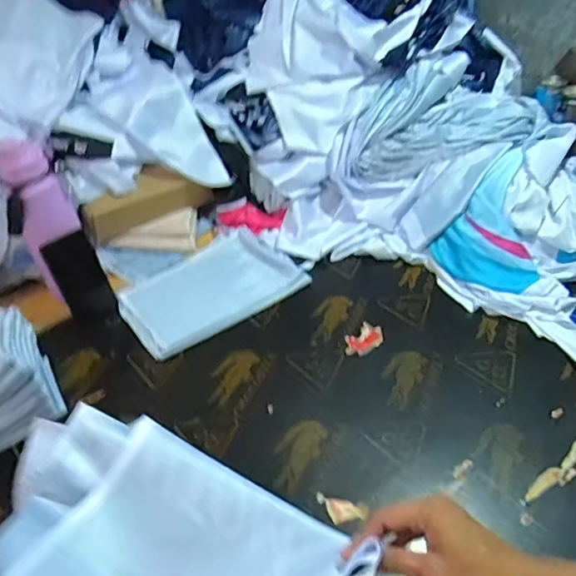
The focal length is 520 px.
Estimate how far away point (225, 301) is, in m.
0.935
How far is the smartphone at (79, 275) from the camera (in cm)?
87.5
